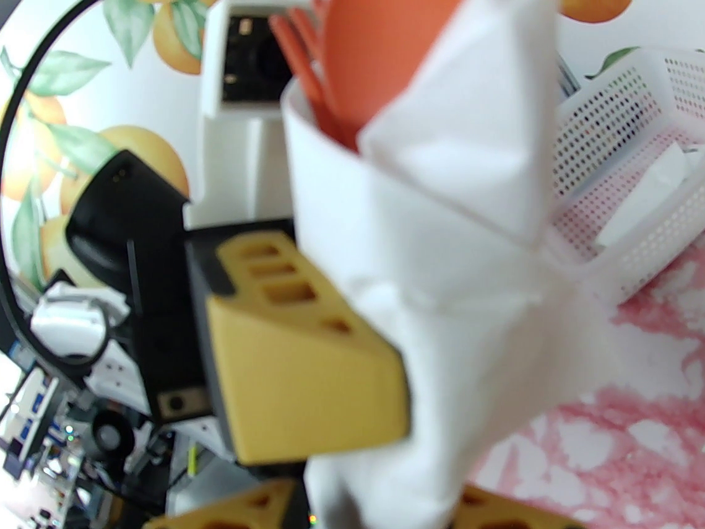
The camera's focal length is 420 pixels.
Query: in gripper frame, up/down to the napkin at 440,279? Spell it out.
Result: Up six centimetres.
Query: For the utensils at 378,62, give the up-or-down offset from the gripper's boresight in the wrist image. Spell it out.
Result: Up nine centimetres.
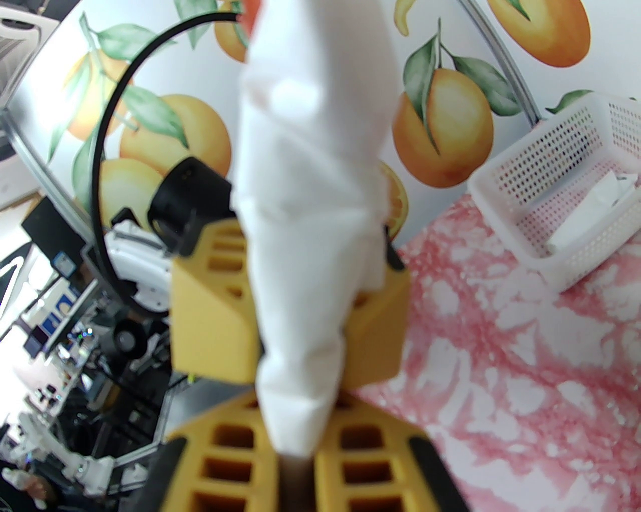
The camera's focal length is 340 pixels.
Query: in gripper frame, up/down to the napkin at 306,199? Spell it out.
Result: Up seven centimetres.
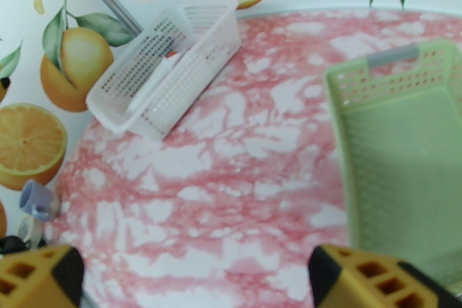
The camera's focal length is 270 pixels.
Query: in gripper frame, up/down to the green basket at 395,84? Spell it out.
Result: Up two centimetres.
